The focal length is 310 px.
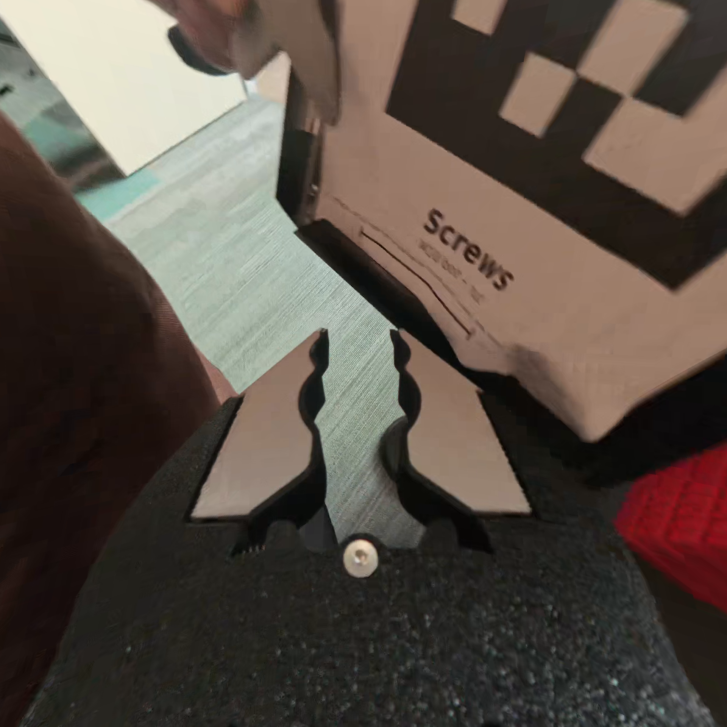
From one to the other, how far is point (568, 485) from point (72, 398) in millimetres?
186

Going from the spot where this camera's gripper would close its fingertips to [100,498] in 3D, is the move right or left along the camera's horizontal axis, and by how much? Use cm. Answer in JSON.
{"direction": "left", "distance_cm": 12.9}

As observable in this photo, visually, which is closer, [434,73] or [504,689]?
[504,689]

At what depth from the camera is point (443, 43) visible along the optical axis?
0.407 feet

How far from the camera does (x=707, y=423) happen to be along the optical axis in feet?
0.363

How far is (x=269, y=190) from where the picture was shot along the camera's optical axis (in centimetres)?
159.6

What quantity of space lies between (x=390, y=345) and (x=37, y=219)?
1068 mm

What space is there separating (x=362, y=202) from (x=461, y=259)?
7.3 cm

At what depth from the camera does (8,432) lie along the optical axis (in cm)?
11.3

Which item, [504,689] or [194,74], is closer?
[504,689]

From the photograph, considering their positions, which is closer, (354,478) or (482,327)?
(482,327)

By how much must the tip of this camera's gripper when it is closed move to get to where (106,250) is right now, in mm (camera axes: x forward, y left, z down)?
(8, 135, -46)

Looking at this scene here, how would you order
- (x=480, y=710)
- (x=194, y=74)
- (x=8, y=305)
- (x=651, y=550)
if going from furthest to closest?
(x=194, y=74) → (x=651, y=550) → (x=8, y=305) → (x=480, y=710)

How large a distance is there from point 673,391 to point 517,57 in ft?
0.444

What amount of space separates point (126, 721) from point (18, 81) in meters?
4.054

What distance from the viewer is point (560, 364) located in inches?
5.21

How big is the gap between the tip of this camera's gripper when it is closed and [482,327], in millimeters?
60

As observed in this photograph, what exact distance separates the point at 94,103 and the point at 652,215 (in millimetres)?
2249

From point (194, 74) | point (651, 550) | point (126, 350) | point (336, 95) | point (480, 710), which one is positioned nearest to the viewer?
point (480, 710)

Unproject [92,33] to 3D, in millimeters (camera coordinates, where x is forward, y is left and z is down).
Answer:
(1324, 1177, -1430)

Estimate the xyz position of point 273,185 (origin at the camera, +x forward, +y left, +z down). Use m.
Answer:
(1.607, 0.474, -0.937)

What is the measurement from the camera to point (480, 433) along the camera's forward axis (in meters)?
0.081

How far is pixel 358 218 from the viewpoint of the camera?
187mm

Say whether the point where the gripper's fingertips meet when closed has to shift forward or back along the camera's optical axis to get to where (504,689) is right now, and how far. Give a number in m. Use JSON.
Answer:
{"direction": "back", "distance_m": 0.114}

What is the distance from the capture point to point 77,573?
0.451 ft

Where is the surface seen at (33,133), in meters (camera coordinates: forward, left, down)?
(1.964, 2.122, -1.479)

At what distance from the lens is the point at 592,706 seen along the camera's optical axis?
0.038 metres
